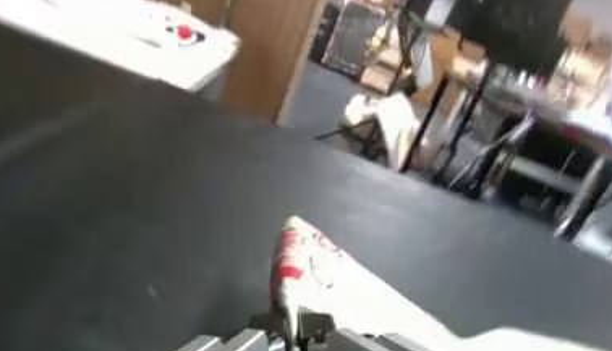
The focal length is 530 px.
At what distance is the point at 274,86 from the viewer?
1.090 m

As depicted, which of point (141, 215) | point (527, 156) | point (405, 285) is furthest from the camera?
point (527, 156)

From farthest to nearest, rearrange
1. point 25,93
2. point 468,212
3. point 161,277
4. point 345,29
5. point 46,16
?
point 345,29 > point 46,16 > point 468,212 > point 25,93 > point 161,277

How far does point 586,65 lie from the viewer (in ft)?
21.076

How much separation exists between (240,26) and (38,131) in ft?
3.297

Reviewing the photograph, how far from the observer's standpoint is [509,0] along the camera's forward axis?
85.61 inches

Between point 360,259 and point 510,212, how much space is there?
355.2 centimetres

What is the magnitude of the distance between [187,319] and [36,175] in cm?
14.7

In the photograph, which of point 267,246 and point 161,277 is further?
point 267,246

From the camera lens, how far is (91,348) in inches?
8.59

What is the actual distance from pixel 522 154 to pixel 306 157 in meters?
3.725

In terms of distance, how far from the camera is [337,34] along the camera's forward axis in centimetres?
635.4

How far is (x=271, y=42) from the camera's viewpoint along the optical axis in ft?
3.728

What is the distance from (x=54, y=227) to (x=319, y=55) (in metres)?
6.409

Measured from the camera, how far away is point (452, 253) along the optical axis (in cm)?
47.7

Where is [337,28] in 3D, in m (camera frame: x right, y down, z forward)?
(0.355, -1.722, 6.345)

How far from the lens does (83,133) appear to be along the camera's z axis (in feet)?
1.341

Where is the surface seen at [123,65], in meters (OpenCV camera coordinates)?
(-0.223, -0.134, 0.640)

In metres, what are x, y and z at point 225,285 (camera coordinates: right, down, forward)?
(-0.046, 0.063, 0.300)

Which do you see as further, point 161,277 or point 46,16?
point 46,16

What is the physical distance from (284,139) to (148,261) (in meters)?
0.304

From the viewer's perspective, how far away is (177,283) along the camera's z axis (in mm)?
283

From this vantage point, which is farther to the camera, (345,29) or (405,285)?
(345,29)
